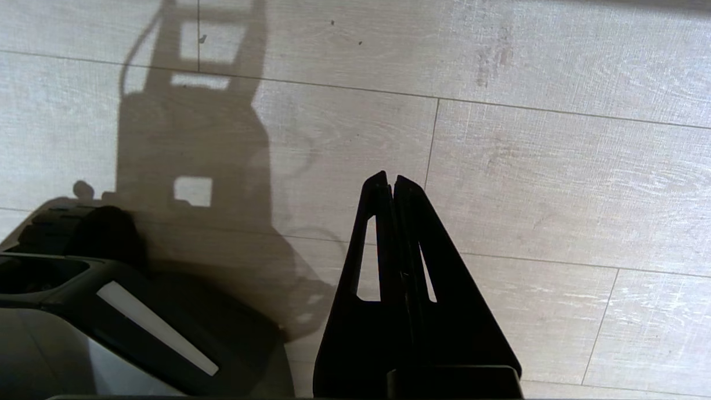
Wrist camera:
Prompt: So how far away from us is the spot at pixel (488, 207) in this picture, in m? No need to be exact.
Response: About 0.48 metres.

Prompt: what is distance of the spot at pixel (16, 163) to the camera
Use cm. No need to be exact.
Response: About 48 centimetres.

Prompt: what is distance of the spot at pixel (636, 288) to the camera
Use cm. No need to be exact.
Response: About 52 centimetres.

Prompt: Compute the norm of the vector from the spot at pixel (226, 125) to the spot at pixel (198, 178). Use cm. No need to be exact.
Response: About 8 centimetres.

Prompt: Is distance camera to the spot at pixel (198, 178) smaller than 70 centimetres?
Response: Yes.

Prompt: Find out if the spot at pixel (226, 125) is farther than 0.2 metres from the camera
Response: Yes.

